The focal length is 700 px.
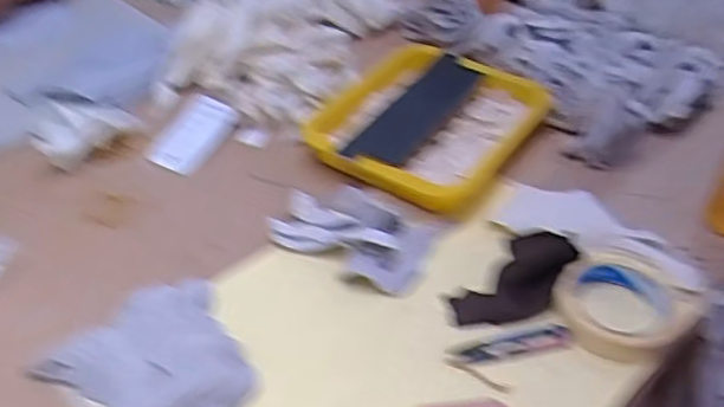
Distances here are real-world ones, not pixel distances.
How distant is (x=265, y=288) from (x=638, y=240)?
35.2 cm

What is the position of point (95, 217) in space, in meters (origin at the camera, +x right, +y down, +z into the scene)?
(-0.258, 0.013, 0.681)

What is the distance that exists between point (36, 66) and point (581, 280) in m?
0.683

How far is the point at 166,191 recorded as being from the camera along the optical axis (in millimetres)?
712

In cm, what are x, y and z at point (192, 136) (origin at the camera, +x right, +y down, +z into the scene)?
(-18.6, -7.3, 77.0)

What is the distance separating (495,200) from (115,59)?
1.671ft

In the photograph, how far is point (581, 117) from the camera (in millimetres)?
774

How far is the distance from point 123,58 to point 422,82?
0.376 meters

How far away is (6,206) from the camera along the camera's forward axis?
666 mm

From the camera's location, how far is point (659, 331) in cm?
56.7

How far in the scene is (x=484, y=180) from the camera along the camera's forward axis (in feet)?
2.276

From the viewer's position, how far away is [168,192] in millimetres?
712

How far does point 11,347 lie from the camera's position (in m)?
0.543

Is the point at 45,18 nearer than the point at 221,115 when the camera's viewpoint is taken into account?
No

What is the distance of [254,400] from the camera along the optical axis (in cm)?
53.0

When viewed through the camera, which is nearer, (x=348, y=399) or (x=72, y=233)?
(x=348, y=399)

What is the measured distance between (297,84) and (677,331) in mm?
491

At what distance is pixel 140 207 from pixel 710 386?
574 millimetres

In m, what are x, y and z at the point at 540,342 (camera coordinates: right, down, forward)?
(0.146, 0.114, 0.577)

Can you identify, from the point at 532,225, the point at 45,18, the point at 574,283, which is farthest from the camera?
the point at 45,18

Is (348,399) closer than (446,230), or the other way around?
(348,399)

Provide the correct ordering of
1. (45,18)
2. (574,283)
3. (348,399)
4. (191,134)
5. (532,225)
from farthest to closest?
1. (45,18)
2. (191,134)
3. (532,225)
4. (574,283)
5. (348,399)

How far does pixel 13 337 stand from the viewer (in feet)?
1.808
